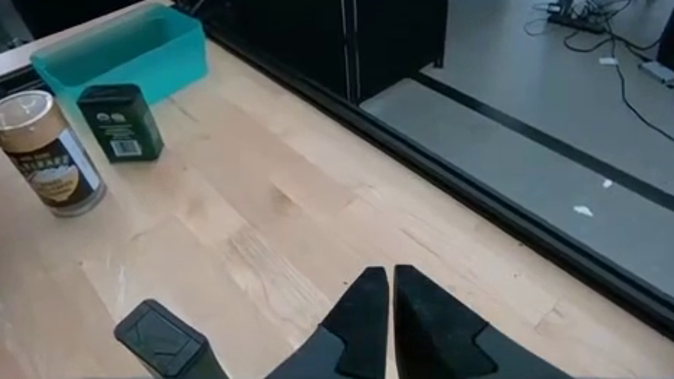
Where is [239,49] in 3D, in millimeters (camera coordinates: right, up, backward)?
(-135, 193, -655)

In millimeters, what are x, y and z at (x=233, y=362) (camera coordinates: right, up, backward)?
(-77, -130, -347)

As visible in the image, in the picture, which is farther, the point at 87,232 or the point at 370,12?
the point at 370,12

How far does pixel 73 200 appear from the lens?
0.46 m

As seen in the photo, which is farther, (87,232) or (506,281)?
(87,232)

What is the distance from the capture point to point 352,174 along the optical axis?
0.48 meters

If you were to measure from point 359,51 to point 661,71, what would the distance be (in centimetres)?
132.5

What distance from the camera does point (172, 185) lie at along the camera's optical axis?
1.600ft

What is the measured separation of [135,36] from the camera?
0.65m

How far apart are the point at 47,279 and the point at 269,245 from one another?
199 millimetres

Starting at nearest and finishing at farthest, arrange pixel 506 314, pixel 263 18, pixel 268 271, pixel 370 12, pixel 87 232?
pixel 506 314, pixel 268 271, pixel 87 232, pixel 263 18, pixel 370 12

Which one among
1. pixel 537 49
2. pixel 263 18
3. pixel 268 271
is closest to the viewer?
pixel 268 271

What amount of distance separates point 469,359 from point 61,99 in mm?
647

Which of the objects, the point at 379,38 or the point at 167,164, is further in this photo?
the point at 379,38

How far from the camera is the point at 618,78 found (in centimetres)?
197.9

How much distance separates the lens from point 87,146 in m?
0.54

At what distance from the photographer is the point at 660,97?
1.86m

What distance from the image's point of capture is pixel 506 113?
1.85 meters

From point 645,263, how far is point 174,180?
4.431 ft

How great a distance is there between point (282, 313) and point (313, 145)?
0.676 feet

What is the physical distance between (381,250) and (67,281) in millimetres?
278

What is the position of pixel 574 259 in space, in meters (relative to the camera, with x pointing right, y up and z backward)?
(0.192, -0.057, -0.371)

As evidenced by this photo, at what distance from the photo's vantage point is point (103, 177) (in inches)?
19.88
